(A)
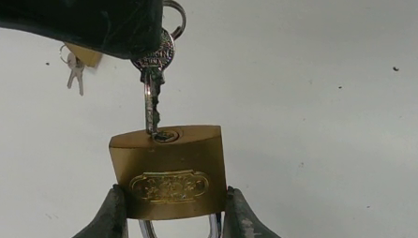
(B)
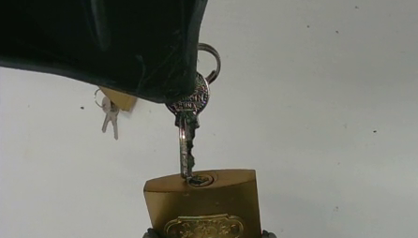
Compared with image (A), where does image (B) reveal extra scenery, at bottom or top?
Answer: Top
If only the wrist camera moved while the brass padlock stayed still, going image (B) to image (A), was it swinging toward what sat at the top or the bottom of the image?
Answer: The bottom
